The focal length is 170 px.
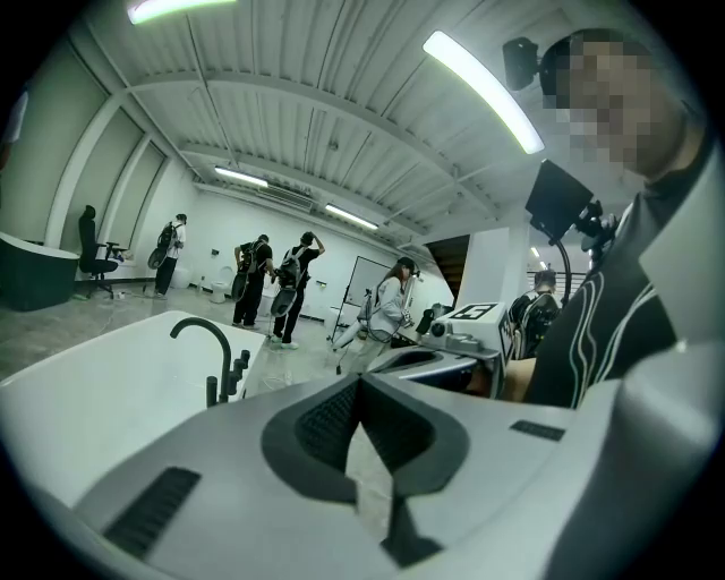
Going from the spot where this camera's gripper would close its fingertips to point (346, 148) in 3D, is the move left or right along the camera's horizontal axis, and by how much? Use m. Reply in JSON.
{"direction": "left", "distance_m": 0.209}

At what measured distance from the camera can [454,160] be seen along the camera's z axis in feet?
5.22

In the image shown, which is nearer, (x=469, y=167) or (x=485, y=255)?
(x=469, y=167)

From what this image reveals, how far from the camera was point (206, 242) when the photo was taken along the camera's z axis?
3.32m

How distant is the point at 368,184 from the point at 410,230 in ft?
4.50

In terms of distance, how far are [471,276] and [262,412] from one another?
310.6 centimetres

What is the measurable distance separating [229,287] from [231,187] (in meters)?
2.43

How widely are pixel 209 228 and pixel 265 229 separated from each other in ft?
4.94

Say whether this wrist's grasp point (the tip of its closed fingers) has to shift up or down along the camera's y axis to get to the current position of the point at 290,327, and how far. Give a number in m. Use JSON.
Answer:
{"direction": "down", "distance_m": 0.538}

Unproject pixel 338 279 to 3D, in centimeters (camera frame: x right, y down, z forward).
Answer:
(-61.3, -27.8, 457.4)

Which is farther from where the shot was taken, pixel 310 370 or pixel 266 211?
pixel 266 211

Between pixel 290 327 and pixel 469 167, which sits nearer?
pixel 469 167

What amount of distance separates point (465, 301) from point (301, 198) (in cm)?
381.9

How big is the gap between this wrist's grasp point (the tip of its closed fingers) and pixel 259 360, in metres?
1.18

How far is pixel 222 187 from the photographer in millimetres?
3057

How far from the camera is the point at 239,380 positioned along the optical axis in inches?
20.98

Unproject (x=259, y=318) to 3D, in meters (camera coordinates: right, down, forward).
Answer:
(-2.054, 0.601, 3.166)

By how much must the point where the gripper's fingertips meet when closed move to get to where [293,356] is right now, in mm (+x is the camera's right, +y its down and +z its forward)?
(-932, 873, 2078)

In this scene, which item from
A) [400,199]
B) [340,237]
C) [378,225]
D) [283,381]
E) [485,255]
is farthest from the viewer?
[340,237]

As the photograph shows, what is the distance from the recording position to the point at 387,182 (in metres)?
2.48

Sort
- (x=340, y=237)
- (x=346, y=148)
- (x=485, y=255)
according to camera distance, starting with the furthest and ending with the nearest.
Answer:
(x=340, y=237)
(x=485, y=255)
(x=346, y=148)

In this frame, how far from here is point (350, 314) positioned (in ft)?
12.56

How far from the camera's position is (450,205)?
245.5 centimetres

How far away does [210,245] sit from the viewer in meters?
3.36

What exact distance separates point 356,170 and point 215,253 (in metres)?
3.79

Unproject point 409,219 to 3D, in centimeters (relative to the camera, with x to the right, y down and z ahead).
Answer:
(104.1, -150.8, 343.1)

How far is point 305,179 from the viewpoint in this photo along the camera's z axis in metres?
2.65
